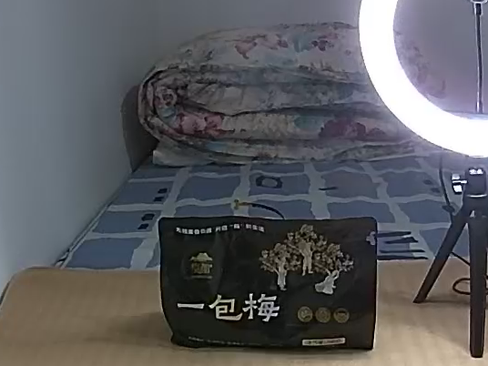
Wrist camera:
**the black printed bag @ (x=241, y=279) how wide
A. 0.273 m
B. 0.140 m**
B. 0.140 m

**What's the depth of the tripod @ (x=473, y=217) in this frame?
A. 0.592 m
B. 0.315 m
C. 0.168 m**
A. 0.592 m

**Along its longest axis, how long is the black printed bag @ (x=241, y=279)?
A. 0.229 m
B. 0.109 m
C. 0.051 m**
A. 0.229 m

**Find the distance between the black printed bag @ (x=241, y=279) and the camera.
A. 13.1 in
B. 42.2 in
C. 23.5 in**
C. 23.5 in

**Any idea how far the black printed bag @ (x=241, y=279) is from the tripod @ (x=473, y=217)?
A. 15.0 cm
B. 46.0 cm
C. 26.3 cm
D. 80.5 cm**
C. 26.3 cm

